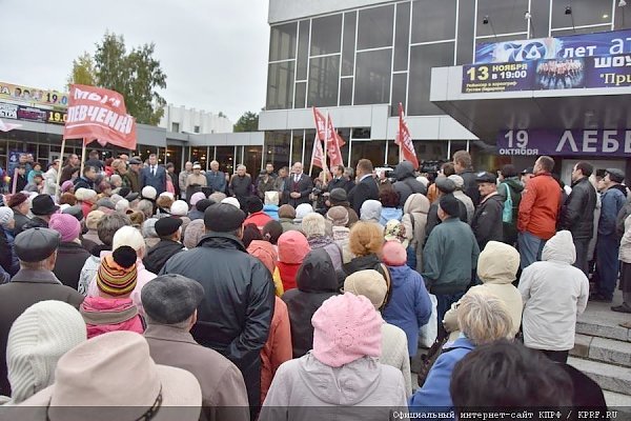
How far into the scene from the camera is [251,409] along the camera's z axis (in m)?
3.35

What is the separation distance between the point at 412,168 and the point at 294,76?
54.1 ft

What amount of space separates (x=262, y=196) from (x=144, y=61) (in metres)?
33.7

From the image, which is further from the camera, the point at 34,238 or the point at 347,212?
the point at 347,212

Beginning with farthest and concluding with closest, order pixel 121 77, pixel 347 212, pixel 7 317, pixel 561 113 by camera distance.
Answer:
pixel 121 77, pixel 561 113, pixel 347 212, pixel 7 317

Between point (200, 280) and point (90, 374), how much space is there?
1.72 metres

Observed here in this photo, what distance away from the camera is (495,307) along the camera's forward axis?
2.70 m

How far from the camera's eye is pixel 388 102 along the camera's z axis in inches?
802

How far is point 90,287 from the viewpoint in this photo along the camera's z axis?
352cm

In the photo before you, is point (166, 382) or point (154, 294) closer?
point (166, 382)

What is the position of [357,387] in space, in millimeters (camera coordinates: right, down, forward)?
(175, 748, 2088)

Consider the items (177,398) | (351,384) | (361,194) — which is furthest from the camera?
(361,194)

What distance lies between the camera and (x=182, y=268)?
317 cm

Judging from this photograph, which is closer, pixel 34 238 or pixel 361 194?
pixel 34 238

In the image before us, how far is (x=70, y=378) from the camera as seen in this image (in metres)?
1.37

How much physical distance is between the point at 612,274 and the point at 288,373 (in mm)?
6506

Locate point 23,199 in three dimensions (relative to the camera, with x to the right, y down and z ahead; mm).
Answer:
(-3469, -131, 5879)

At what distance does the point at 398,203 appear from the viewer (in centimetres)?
672

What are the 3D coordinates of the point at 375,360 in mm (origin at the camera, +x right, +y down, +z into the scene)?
(274, 678, 2238)

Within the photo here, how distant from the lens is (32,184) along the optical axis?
12.9 metres

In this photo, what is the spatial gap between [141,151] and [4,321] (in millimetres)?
29036

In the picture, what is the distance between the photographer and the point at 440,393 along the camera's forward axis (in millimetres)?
2553

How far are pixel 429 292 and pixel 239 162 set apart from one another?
24.2m
